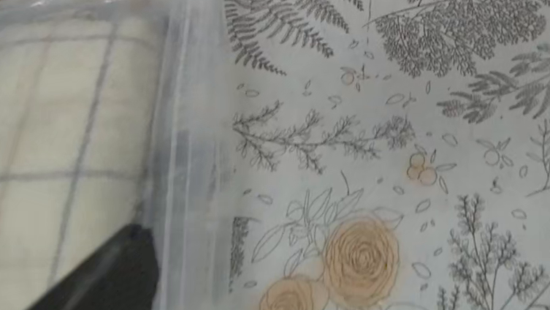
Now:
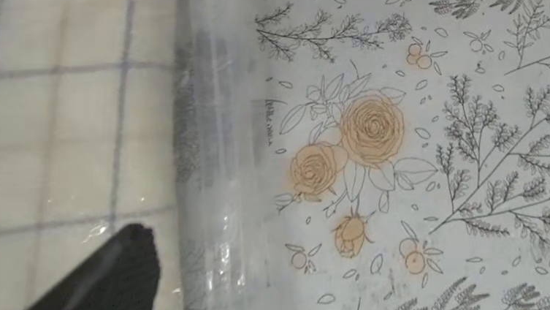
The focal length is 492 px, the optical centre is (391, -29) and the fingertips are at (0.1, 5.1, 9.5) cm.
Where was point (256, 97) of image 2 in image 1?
[227, 214]
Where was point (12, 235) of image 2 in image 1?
out of view
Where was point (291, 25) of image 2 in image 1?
[277, 128]
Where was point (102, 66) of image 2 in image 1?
[52, 174]
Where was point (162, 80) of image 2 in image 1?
[116, 191]
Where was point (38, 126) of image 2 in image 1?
out of view
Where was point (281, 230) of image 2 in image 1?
out of view
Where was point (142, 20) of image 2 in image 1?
[102, 121]
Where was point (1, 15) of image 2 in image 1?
out of view
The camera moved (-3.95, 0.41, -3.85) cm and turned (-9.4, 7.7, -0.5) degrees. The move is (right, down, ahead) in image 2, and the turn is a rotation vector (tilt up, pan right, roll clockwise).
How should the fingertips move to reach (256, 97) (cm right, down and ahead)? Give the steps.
In image 1: (227, 214)
Lens distortion: small
Without the rotation = (227, 214) rotated by (9.4, -7.7, 0.5) degrees = (161, 129)
Shift in x = 161 - 256 = -95 px
Pixels from centre = 161 - 391 = -230 px
Depth = (focal length × move right - pixels from centre × move ahead) / shift = (492 × (-3.95) - (-230) × (-3.85)) / (-95) = (-1943.4 - 885.5) / (-95) = -2828.9 / (-95) = 29.8 cm
Right of the camera ≈ -8.2 cm
Down from the camera ≈ 7.1 cm
From the fingertips = (right, down, depth) - fingertips = (-8.2, 7.1, 29.8) - (0.1, 5.1, 9.5) = (-8.3, 2.0, 20.3) cm
Would the fingertips close on that exact spot? no
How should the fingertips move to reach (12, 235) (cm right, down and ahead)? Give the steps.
In image 1: out of view, so can't triangulate
Depth by eye ≈ 22.6 cm
Right of the camera ≈ -17.5 cm
Down from the camera ≈ 11.3 cm
From the fingertips = (right, down, depth) - fingertips = (-17.5, 11.3, 22.6) - (0.1, 5.1, 9.5) = (-17.6, 6.2, 13.1) cm
Would the fingertips close on that exact spot? no
